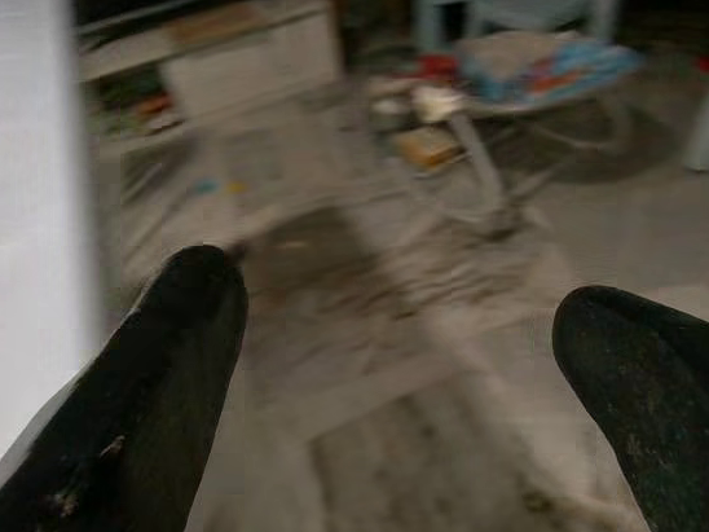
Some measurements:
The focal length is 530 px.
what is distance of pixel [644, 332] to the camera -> Roughly 76 mm.
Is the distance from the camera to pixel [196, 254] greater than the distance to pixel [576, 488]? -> Nope.
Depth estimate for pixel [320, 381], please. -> Roughly 1026 mm.
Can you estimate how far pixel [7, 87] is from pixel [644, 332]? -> Roughly 503 mm.
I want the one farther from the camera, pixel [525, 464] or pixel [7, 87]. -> Pixel [525, 464].
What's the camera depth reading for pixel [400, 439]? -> Roughly 923 mm.
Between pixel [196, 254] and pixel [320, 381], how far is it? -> Roughly 958 mm.
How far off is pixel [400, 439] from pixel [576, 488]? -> Roughly 299 mm.
